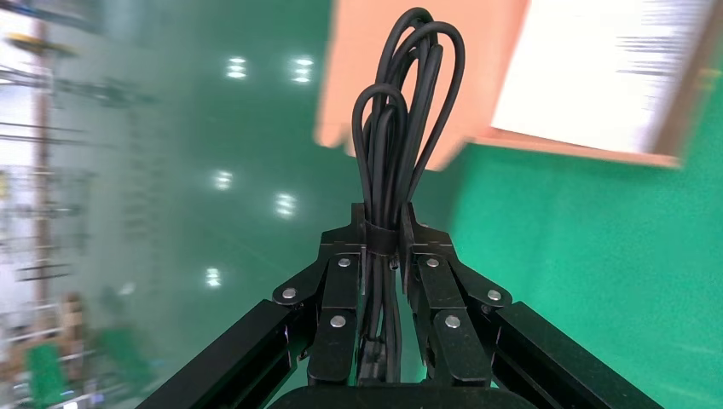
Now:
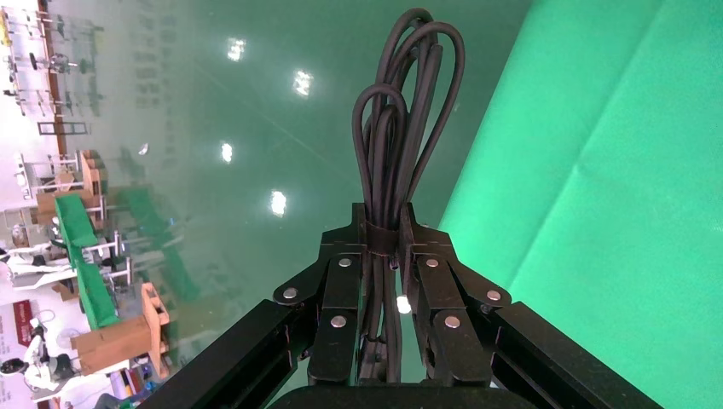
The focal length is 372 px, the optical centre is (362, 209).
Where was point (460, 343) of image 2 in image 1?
on the gripper
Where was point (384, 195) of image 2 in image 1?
on the gripper
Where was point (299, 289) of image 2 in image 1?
on the gripper
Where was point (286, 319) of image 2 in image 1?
on the gripper
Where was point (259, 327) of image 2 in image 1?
on the gripper
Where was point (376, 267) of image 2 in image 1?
on the gripper
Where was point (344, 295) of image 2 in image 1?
on the gripper
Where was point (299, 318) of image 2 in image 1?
on the gripper
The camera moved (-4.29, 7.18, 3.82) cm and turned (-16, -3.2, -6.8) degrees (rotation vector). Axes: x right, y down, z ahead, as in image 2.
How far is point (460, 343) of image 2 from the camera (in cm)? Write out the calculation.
In image 1: it moves with the camera, so can't triangulate
Estimated depth ~ 8.8 cm
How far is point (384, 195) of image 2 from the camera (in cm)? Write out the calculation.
In image 1: it moves with the camera, so can't triangulate
Estimated depth ~ 15.5 cm
